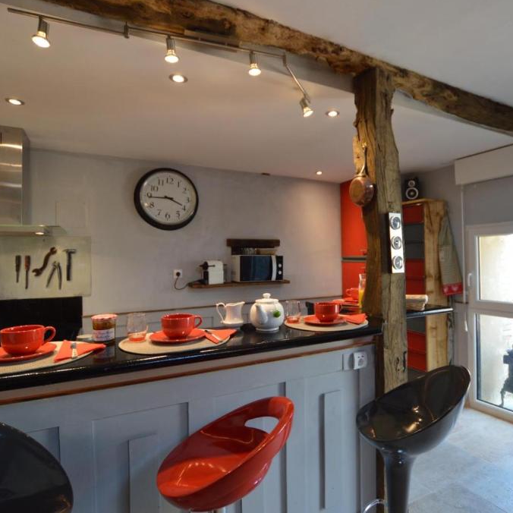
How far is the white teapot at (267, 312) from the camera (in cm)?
175.4
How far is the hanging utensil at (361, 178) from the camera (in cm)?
198.8
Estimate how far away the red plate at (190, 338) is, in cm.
155.4
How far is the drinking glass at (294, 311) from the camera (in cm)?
201.8
